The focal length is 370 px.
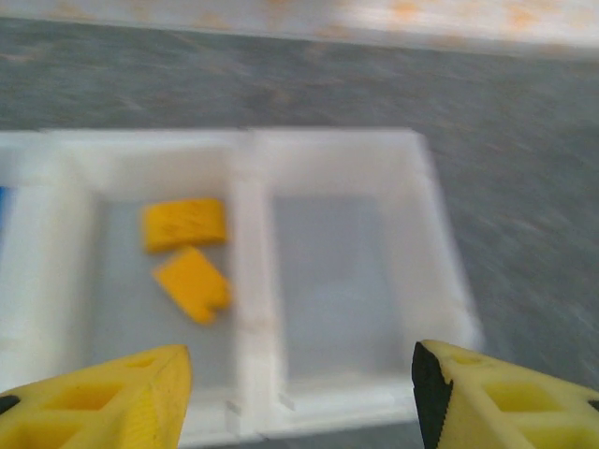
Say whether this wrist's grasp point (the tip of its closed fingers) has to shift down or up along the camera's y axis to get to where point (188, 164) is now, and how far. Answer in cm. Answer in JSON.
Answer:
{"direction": "up", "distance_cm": 7.5}

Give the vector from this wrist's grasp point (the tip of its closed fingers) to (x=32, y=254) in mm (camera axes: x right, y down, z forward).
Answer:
(-135, -20, 93)

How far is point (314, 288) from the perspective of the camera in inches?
10.98

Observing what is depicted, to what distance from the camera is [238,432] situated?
0.203m

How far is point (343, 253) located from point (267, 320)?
12.1cm

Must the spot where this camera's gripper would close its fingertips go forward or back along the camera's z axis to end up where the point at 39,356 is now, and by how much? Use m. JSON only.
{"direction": "forward", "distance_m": 0.089}

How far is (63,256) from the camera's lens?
8.34 inches

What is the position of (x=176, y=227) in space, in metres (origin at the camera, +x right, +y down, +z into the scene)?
(-0.084, 0.002, 0.262)

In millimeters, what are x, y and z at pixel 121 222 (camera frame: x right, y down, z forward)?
(-132, -2, 278)

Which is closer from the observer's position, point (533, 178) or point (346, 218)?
point (346, 218)

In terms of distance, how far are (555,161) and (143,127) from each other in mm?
399

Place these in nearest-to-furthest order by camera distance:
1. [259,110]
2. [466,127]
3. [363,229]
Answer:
1. [363,229]
2. [259,110]
3. [466,127]

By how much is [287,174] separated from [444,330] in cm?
14.8

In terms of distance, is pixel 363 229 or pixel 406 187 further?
pixel 363 229

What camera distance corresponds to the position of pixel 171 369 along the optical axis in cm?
8.2

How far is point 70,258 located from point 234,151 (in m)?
0.119

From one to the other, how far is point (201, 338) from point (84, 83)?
0.839 ft

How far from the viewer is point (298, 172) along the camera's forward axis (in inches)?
10.65

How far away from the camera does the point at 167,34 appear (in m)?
0.372

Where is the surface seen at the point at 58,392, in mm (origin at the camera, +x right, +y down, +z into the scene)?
(-44, 31, 68)

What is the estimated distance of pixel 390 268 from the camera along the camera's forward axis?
0.955ft

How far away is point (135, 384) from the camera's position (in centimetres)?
7.0

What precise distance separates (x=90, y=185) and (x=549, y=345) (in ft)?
1.197

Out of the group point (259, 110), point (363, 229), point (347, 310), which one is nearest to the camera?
point (347, 310)

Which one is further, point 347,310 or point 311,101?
point 311,101

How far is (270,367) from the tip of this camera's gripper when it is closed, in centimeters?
9.7

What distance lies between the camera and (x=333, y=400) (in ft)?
0.687
